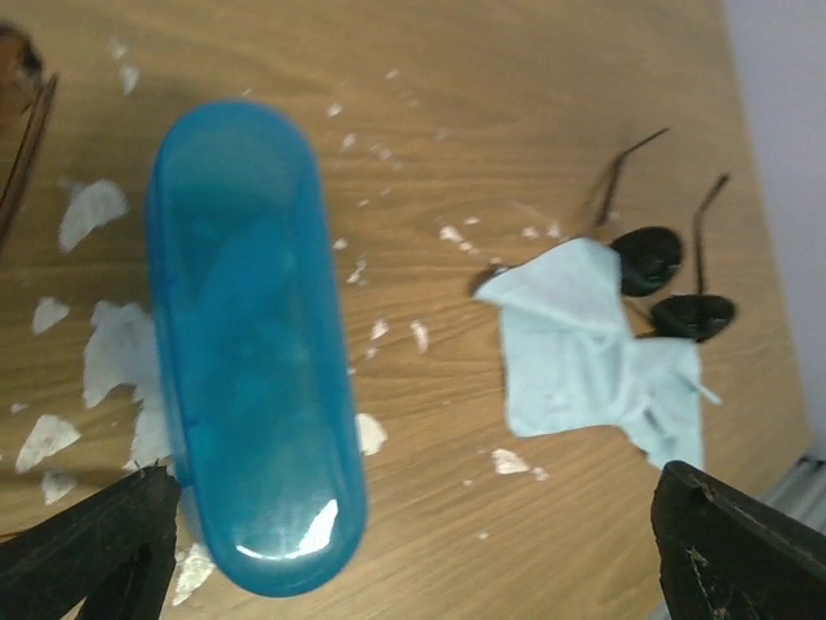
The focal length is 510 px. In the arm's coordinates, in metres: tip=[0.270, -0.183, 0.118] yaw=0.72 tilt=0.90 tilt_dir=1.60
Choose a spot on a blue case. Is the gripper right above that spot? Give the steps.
Blue case: pixel (241, 270)
Where the gripper would land: (264, 470)
Offset right in the image ≈ -0.010 m
Offset up in the image ≈ 0.060 m
Image right, in the arm's axes = (cos(yaw), sin(yaw)) = (cos(0.72), sin(0.72)) = (0.752, 0.659)
Image up, in the arm's axes = (-sin(yaw), cos(yaw)) = (-0.659, 0.752)
Move = offset right * image right + offset up * image up = -0.010 * (0.752, 0.659) + 0.060 * (-0.659, 0.752) = (-0.047, 0.039) m
Target = tip + move = (0.270, -0.183) + (-0.047, 0.039) = (0.223, -0.144) m
Distance to move = sqrt((-0.047)^2 + 0.039^2) = 0.061 m
Lined up (within 0.02 m)? 0.061 >= 0.02, so no
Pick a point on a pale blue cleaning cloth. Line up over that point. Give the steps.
Pale blue cleaning cloth: pixel (577, 367)
Where the gripper would land: (264, 470)
Offset right in the image ≈ 0.215 m
Offset up in the image ≈ 0.044 m
Image right, in the arm's axes = (cos(yaw), sin(yaw)) = (cos(0.72), sin(0.72)) = (0.752, 0.659)
Image up, in the arm's axes = (-sin(yaw), cos(yaw)) = (-0.659, 0.752)
Move = offset right * image right + offset up * image up = 0.215 * (0.752, 0.659) + 0.044 * (-0.659, 0.752) = (0.133, 0.175) m
Target = tip + move = (0.270, -0.183) + (0.133, 0.175) = (0.403, -0.008) m
Distance to move = sqrt(0.133^2 + 0.175^2) = 0.220 m
Lined up already (within 0.02 m)? 0.220 >= 0.02, so no
